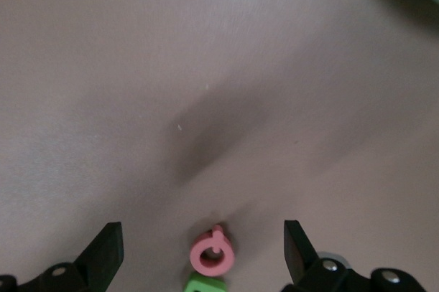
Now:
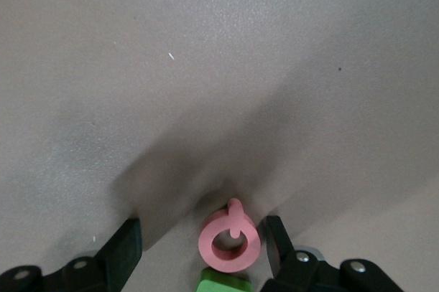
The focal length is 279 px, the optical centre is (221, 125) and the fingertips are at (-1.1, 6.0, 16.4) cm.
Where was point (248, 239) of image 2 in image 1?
[226, 254]
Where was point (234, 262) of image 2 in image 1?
[215, 269]
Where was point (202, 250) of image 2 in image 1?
[192, 259]
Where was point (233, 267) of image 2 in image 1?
[213, 273]
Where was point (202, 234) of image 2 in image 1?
[193, 249]
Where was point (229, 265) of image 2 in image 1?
[211, 270]
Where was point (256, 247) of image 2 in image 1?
[231, 260]
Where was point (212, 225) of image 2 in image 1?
[200, 243]
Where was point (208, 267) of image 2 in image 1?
[195, 272]
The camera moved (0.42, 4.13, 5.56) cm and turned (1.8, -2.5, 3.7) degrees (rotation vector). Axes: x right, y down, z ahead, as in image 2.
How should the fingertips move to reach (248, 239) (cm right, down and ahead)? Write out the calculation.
In image 1: (226, 254)
Lens distortion: small
Without the rotation = (226, 254) rotated by (-1.8, 2.5, -3.7) degrees = (247, 264)
Shift in y = 264 - 239 = 25 px
Pixels from centre = 264 - 125 = 139 px
Depth = (focal length · move down - pixels from centre · move ahead) / shift = (279 · 4.13 - 139 · 5.56) / 25 = (1152.27 - 772.84) / 25 = 379.43 / 25 = 15.2 cm
Right of the camera = (x - centre x) · depth / focal length = (248 - 221) · 15.2 / 279 = 1.5 cm
Down from the camera = (y - centre y) · depth / focal length = (239 - 125) · 15.2 / 279 = 6.2 cm
From the fingertips = (right, down, depth) - fingertips = (1.5, 6.2, 15.2) - (-1.1, 6.0, 16.4) = (2.6, 0.2, -1.2) cm
If I closed now, would that point be between the fingertips? maybe
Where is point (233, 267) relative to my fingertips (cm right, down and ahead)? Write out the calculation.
In image 1: (213, 273)
Lens distortion: small
Without the rotation = (213, 273) rotated by (-1.8, 2.5, -3.7) degrees = (235, 284)
Shift in y = 284 - 267 = 17 px
Pixels from centre = 284 - 125 = 159 px
Depth = (focal length · move down - pixels from centre · move ahead) / shift = (279 · 4.13 - 159 · 5.56) / 17 = (1152.27 - 884.04) / 17 = 268.23 / 17 = 15.8 cm
Right of the camera ≈ 0.7 cm
Down from the camera ≈ 8.2 cm
From the fingertips = (right, down, depth) - fingertips = (0.7, 8.2, 15.8) - (-1.1, 6.0, 16.4) = (1.8, 2.2, -0.6) cm
If I closed now, would that point be between the fingertips? no
